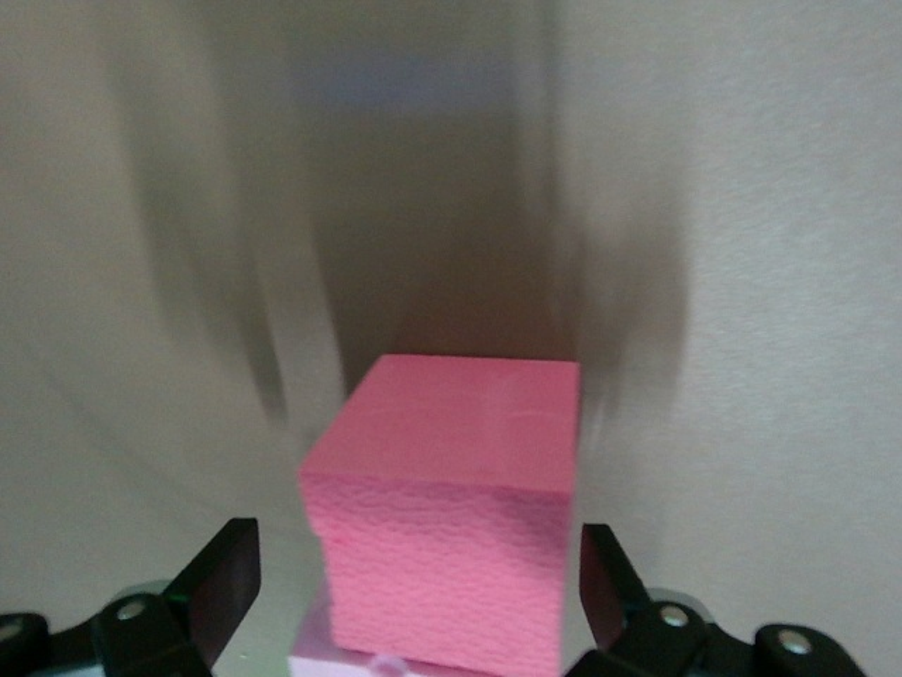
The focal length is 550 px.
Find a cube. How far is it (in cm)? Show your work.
Pixel: (448, 529)
Opposite edges: (304, 506), (570, 521)
Apparent span = √((570 - 304)² + (521 - 506)²) = 266 px
Actual span ≈ 5.9 cm
Depth = focal length × actual span / apparent span = 550 × 5.9 / 266 = 12.2 cm
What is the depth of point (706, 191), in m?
0.129
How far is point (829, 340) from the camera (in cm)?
13.6
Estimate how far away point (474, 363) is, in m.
0.160
